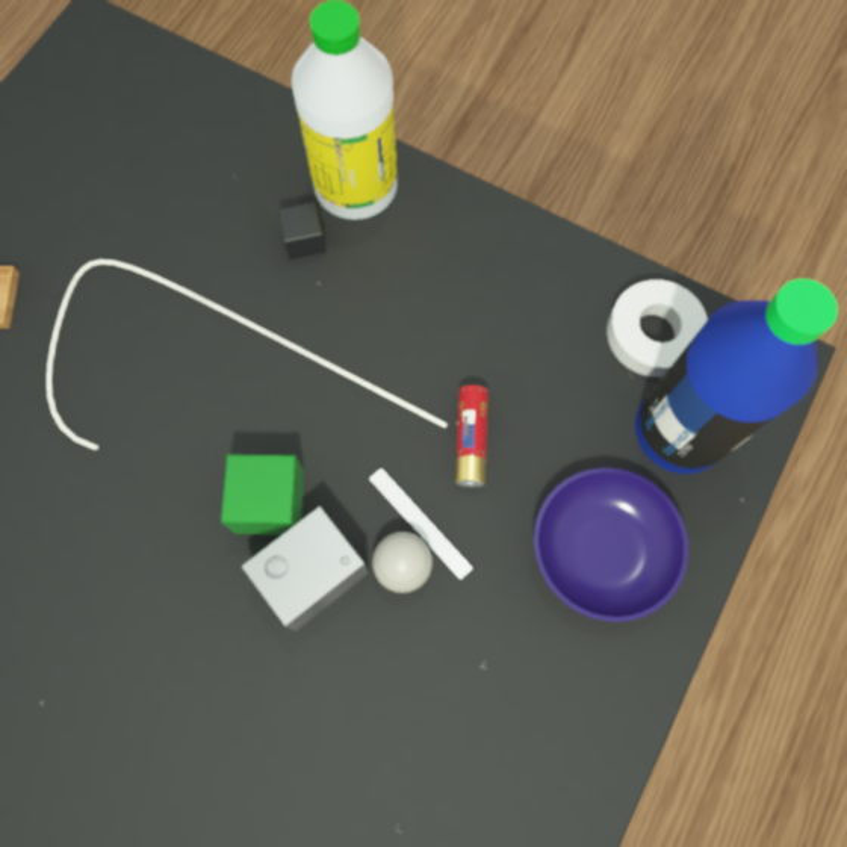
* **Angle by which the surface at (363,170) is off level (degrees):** 90 degrees
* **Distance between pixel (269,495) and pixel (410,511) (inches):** 4 inches
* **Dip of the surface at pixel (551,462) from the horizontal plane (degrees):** 0 degrees
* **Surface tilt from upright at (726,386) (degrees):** 26 degrees
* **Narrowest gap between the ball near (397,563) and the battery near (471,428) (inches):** 2 inches
